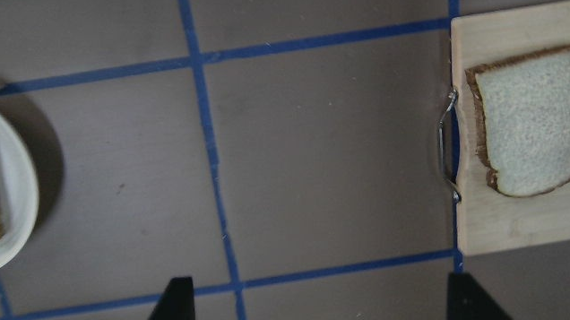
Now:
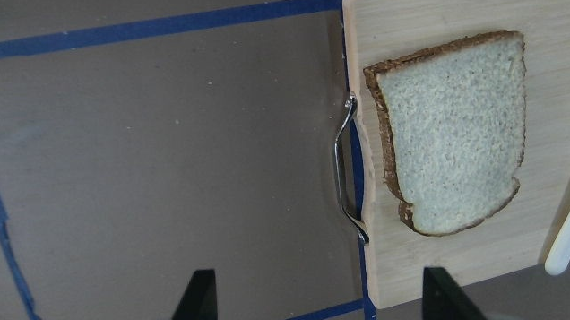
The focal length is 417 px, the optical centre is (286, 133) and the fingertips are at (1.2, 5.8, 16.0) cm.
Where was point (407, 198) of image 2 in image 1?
[494, 166]
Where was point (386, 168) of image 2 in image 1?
[478, 143]
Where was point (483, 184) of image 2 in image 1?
[555, 160]
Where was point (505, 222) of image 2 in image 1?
out of view
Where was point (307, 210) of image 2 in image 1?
[415, 173]
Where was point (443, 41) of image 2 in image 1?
[526, 51]
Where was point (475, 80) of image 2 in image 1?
[550, 80]
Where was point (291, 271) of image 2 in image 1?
[400, 219]
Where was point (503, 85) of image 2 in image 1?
out of view
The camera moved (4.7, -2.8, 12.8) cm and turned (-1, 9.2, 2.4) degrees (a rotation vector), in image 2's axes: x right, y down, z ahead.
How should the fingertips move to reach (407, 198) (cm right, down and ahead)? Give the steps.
Same point in image 1: (494, 166)
Lens distortion: small
Without the rotation = (494, 166) rotated by (1, -9.2, -2.4) degrees = (417, 150)
Disparity in y = 150 − 198 = -48 px
Pixels from centre = 150 − 133 = 17 px
Depth = (focal length × move down − pixels from centre × move ahead) / disparity = (417 × (-2.8) − 17 × 12.8) / (-48) = (-1167.6 − 217.6) / (-48) = -1385.2 / (-48) = 28.9 cm
Right of the camera = (x − centre x) × depth / focal length = (407 − 286) × 28.9 / 417 = 8.4 cm
Down from the camera = (y − centre y) × depth / focal length = (198 − 133) × 28.9 / 417 = 4.5 cm
Offset = (right, down, depth) − fingertips = (8.4, 4.5, 28.9) − (1.2, 5.8, 16.0) = (7.2, -1.3, 12.9) cm
Would closing now pinch that exact spot? no
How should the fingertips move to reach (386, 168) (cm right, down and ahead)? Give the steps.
Same point in image 1: (478, 143)
Lens distortion: small
Without the rotation = (478, 143) rotated by (1, -9.2, -2.4) degrees = (402, 129)
Disparity in y = 129 − 168 = -39 px
Pixels from centre = 129 − 133 = -4 px
Depth = (focal length × move down − pixels from centre × move ahead) / disparity = (417 × (-2.8) − (-4) × 12.8) / (-39) = (-1167.6 − (-51.2)) / (-39) = -1116.4 / (-39) = 28.6 cm
Right of the camera = (x − centre x) × depth / focal length = (386 − 286) × 28.6 / 417 = 6.9 cm
Down from the camera = (y − centre y) × depth / focal length = (168 − 133) × 28.6 / 417 = 2.4 cm
Offset = (right, down, depth) − fingertips = (6.9, 2.4, 28.6) − (1.2, 5.8, 16.0) = (5.7, -3.4, 12.6) cm
Would closing now pinch that exact spot? no
